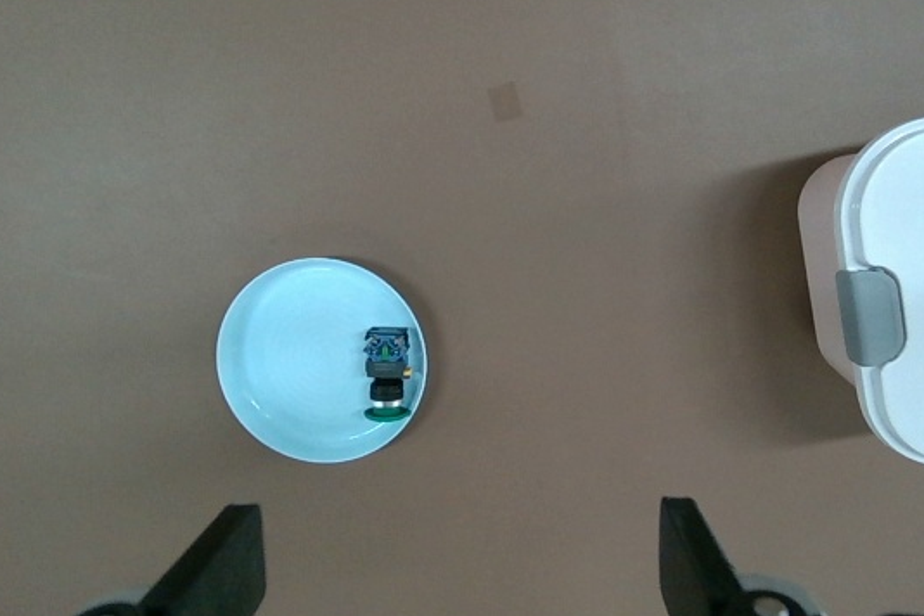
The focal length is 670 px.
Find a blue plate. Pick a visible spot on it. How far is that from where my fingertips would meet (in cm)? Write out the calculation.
Where the fingertips would meet: pixel (465, 511), depth ≈ 16.4 cm
Blue plate: pixel (296, 385), depth ≈ 60.0 cm
Forward = object depth − fingertip depth = 60.0 − 16.4 = 43.6 cm
Right of the fingertips ≈ -17.9 cm
Down from the fingertips ≈ 5.2 cm
Straight-line distance = √(forward² + right² + down²) = √(43.6² + (-17.9)² + 5.2²) = 47.4 cm
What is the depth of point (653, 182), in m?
0.574
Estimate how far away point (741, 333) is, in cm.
58.9
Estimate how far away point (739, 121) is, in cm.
56.6
